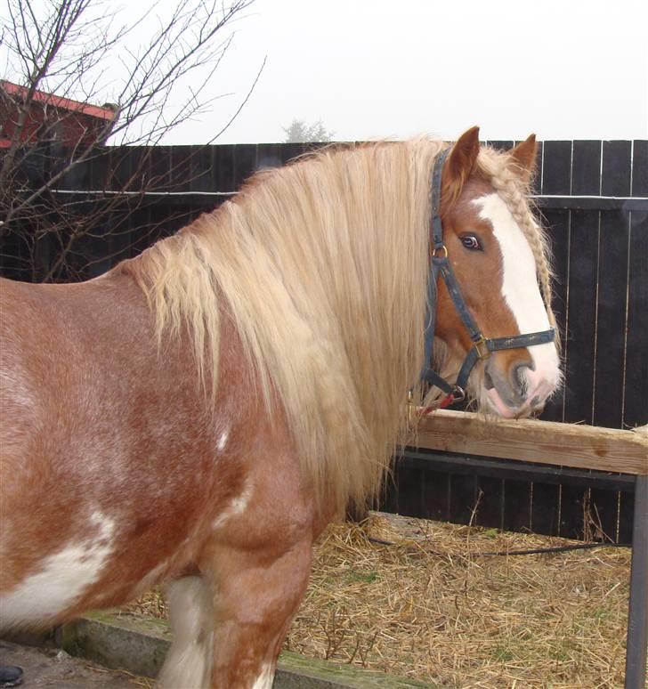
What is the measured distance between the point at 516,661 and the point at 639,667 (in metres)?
0.76

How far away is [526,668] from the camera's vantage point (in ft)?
10.2

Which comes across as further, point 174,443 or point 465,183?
point 465,183

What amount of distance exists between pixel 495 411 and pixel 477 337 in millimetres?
239

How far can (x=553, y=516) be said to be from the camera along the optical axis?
4.32 m

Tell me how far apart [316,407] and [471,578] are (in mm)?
2392

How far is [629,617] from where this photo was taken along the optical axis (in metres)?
2.54

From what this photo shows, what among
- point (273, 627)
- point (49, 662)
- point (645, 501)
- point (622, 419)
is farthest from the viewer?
point (622, 419)

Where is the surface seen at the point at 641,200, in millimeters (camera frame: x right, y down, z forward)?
(1674, -759, 3994)

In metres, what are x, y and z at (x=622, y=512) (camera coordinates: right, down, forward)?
(1.64, 0.92, 4.15)

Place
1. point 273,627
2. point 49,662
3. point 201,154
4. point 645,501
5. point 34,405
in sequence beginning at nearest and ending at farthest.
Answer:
point 34,405 < point 273,627 < point 645,501 < point 49,662 < point 201,154

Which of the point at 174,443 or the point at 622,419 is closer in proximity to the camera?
the point at 174,443

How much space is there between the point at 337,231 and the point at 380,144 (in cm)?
38

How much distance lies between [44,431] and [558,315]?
3.32 meters

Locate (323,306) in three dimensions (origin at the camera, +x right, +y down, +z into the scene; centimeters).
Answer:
(0, -11, 222)

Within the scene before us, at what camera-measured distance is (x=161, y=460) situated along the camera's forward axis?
183 cm

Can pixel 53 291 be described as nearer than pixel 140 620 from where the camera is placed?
Yes

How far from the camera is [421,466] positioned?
4527 mm

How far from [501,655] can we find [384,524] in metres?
1.78

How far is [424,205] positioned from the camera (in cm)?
230

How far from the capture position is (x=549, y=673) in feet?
10.1

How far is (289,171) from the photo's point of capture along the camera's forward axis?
234 centimetres

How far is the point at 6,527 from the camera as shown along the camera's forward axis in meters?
1.58
